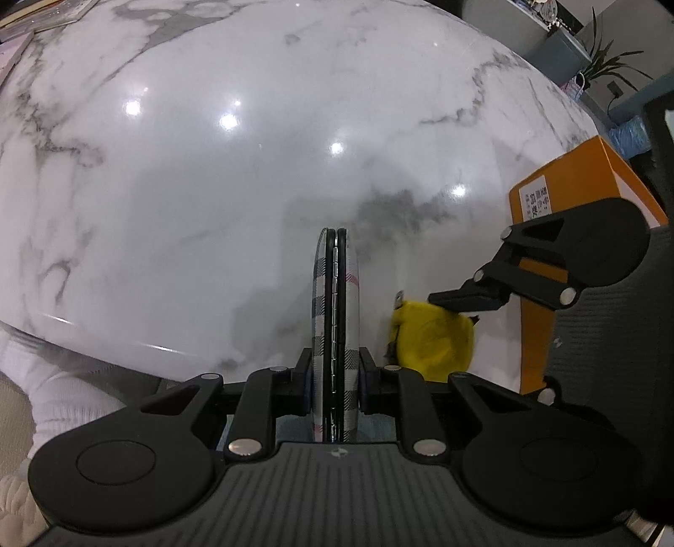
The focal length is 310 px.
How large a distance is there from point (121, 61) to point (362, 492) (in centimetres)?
34.1

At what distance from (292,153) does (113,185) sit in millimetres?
129

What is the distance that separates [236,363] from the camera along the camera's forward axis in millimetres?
168

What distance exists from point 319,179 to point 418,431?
7.17 inches

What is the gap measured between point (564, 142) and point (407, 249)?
1.288 feet

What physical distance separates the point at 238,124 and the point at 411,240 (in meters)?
0.15

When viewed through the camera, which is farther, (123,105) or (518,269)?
(123,105)

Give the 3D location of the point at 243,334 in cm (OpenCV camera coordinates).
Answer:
(-5.4, 3.1, 17.3)

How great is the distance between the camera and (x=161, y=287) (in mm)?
163

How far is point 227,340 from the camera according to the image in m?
0.17

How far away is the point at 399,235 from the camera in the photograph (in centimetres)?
22.0

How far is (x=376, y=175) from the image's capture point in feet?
0.74

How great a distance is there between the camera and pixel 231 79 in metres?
0.21

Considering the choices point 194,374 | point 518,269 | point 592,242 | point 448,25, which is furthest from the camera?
point 448,25

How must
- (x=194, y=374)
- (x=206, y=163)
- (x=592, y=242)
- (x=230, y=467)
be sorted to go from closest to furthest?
1. (x=230, y=467)
2. (x=592, y=242)
3. (x=194, y=374)
4. (x=206, y=163)

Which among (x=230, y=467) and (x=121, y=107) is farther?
(x=121, y=107)

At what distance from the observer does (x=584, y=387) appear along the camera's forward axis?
0.07 meters

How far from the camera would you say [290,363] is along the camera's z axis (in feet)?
0.58

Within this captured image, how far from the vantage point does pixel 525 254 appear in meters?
0.14

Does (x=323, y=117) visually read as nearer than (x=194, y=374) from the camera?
No

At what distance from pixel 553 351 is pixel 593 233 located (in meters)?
0.05

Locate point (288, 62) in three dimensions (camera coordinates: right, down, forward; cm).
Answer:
(-4.5, -19.4, 22.9)

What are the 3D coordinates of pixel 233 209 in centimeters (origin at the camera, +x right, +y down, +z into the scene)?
(-6.6, -4.5, 18.7)
